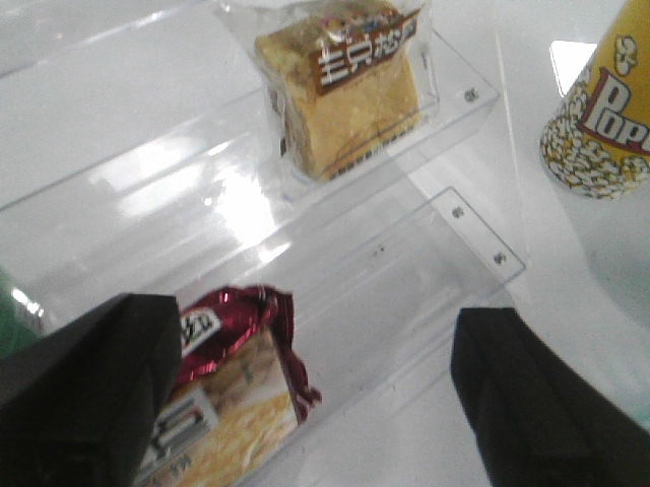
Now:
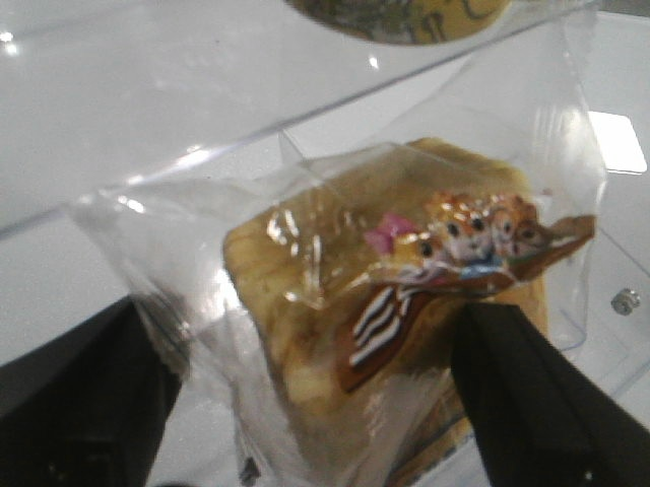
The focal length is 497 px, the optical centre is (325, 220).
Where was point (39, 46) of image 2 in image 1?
out of view
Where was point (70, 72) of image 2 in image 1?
out of view
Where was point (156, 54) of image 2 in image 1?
out of view
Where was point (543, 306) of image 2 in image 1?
[403, 69]
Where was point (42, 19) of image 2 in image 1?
out of view
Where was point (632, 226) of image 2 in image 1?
[530, 91]
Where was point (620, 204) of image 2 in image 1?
[524, 76]
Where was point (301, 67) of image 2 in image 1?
out of view
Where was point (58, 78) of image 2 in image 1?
out of view
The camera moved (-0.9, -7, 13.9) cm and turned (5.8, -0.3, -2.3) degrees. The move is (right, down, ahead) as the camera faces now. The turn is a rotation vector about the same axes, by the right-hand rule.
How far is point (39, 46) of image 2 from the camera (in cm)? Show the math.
In image 1: out of view, so can't triangulate
Depth ≈ 37.5 cm
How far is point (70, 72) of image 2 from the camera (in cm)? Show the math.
In image 1: out of view, so can't triangulate
Depth ≈ 36.3 cm
